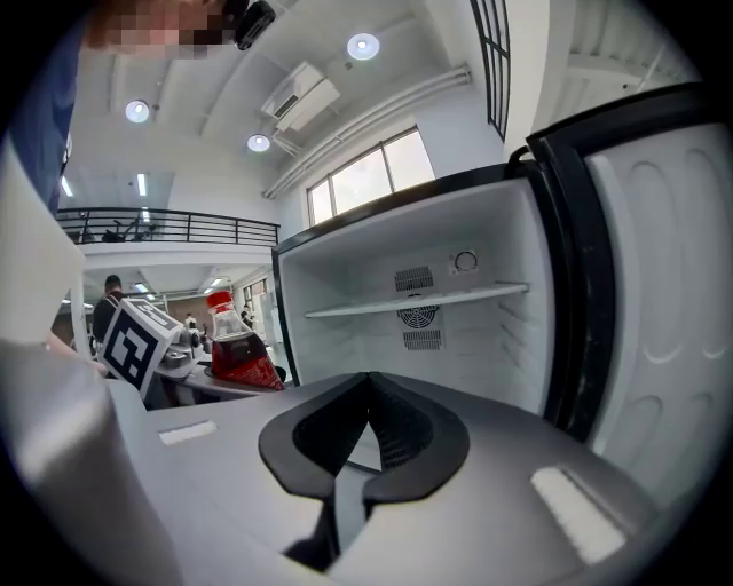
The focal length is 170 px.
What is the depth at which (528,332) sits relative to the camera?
164 mm

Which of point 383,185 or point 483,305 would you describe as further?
point 383,185

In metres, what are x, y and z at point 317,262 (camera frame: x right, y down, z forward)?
(-0.102, -0.054, 0.338)

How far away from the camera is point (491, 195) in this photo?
152mm

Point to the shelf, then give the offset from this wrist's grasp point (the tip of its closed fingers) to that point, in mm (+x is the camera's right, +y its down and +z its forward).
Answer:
(418, 301), offset (74, -37, 122)

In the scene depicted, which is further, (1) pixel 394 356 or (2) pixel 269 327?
(2) pixel 269 327

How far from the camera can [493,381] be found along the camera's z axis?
12.36 inches

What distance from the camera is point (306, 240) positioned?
0.846ft

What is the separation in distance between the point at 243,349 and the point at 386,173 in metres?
4.032

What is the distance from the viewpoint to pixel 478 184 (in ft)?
0.482

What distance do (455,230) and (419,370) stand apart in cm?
33.1

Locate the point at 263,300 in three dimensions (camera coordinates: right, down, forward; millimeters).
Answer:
(-3123, 319, 4710)

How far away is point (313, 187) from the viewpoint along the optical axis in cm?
438.1

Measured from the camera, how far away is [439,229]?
0.254 metres

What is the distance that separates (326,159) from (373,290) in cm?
470.0

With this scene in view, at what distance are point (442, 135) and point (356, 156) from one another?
6.842 feet

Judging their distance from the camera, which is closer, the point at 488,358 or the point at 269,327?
the point at 488,358

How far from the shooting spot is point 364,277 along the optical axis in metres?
0.447
